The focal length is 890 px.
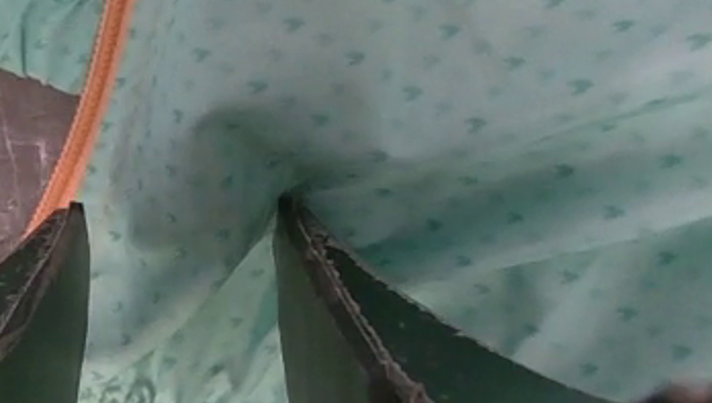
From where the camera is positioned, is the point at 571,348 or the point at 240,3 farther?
the point at 571,348

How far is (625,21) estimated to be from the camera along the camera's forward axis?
120 mm

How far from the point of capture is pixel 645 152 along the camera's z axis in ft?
0.422

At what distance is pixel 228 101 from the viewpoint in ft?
0.420

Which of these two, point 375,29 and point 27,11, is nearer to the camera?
point 375,29

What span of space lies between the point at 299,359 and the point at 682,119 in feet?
0.196

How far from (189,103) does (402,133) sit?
0.031 metres

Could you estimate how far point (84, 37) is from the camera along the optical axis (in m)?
0.146

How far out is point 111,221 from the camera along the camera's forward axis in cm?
14.8

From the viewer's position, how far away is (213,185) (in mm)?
137

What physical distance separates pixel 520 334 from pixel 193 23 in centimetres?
6.9

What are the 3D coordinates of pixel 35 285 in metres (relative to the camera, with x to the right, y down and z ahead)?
(-0.038, 0.010, 0.101)

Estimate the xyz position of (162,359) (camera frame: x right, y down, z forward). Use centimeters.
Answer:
(-3.6, 2.9, 16.1)

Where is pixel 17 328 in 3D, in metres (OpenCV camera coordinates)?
(-0.035, 0.013, 0.089)

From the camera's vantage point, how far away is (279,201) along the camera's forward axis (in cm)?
14.3

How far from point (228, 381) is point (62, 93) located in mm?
61

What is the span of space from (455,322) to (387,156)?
1.19 inches

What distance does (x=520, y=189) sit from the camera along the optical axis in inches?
5.26

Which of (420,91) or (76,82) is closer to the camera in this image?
(420,91)

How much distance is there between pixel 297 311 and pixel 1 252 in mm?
78

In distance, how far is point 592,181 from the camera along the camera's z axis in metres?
0.131
